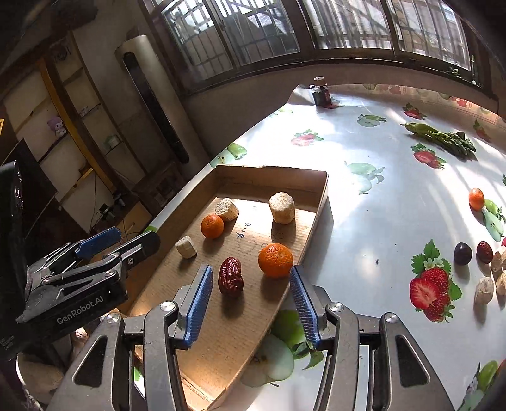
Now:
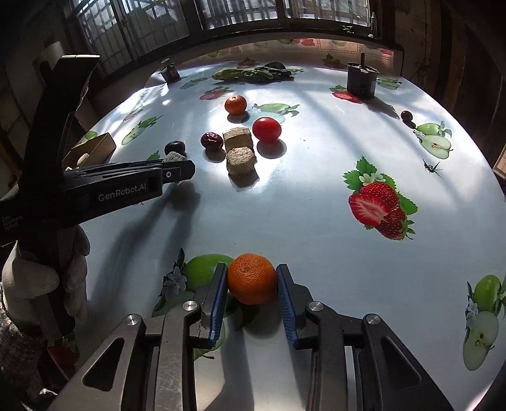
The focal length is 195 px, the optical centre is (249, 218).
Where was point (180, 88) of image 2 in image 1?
[357, 122]
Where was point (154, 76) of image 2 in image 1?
[297, 93]
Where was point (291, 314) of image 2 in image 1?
on the gripper
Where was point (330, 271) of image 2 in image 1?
out of view
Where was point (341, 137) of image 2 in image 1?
out of view
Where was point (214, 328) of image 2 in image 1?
on the gripper
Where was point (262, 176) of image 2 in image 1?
out of view
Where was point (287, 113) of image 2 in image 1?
[500, 217]
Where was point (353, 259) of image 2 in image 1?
out of view
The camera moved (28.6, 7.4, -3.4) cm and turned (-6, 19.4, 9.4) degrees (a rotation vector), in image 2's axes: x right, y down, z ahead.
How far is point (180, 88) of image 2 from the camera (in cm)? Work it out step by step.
Same point in image 1: (357, 122)
Lens distortion: too large to triangulate
Depth: about 44.9 cm
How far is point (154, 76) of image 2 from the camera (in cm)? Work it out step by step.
Same point in image 1: (297, 93)
Lens distortion: too large to triangulate
Depth: about 55.4 cm
